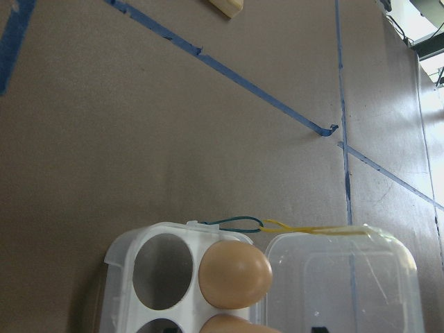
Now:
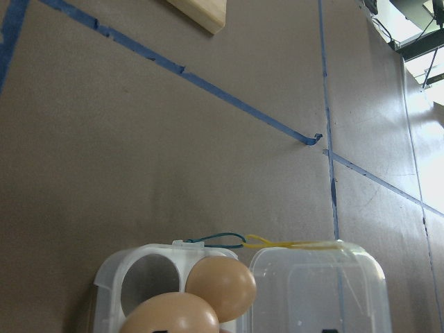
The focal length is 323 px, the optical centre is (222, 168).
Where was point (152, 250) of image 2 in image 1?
[166, 229]
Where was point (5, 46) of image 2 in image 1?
[21, 15]
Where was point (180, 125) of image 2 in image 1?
[196, 108]
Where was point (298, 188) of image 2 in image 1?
[312, 179]
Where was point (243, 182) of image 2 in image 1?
[257, 170]
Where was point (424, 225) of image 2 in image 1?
[436, 225]
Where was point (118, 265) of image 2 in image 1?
[132, 244]
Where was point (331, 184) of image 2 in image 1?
[346, 178]
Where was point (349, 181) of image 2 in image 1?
[363, 175]
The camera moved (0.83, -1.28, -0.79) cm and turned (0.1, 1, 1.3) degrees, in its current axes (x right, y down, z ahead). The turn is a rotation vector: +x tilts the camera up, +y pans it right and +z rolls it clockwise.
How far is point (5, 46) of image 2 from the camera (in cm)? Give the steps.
In image 1: (21, 15)
Lens distortion: small
Corrected for the turn = (21, 15) rotated by (-0.1, -1, -1.3) degrees = (10, 19)
Parallax in y = 19 - 46 = -27 px
Pixels from centre = 19 - 168 = -149 px
Depth = (focal length * move down - pixels from centre * move ahead) / parallax = (323 * (-1.28) - (-149) * (-0.79)) / (-27) = (-413.44 - 117.71) / (-27) = -531.15 / (-27) = 19.7 cm
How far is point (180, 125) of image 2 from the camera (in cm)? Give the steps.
In image 1: (196, 108)
Lens distortion: small
Corrected for the turn = (196, 108) rotated by (-0.1, -1, -1.3) degrees = (189, 109)
Parallax in y = 109 - 125 = -16 px
Pixels from centre = 109 - 168 = -59 px
Depth = (focal length * move down - pixels from centre * move ahead) / parallax = (323 * (-1.28) - (-59) * (-0.79)) / (-16) = (-413.44 - 46.61) / (-16) = -460.05 / (-16) = 28.8 cm
